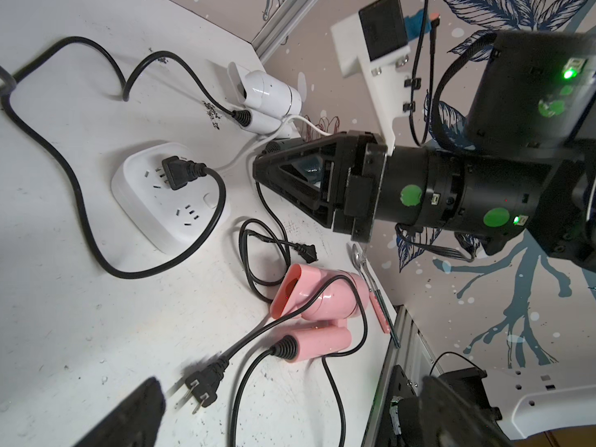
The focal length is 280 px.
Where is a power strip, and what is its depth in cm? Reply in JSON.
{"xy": [172, 215], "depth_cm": 25.6}
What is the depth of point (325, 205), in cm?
21.0
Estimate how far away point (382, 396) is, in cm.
44.2
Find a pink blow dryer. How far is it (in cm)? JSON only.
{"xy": [333, 307], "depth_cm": 35.7}
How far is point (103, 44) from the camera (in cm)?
31.8
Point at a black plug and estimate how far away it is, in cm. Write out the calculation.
Pixel: (183, 171)
Opposite edges: (165, 176), (196, 163)
Span in pixels = sqrt((196 - 165)^2 + (176 - 163)^2) = 34 px
Physical span ≈ 3.1 cm
Depth = focal length * physical span / span in pixels = 280 * 3.1 / 34 = 25.5 cm
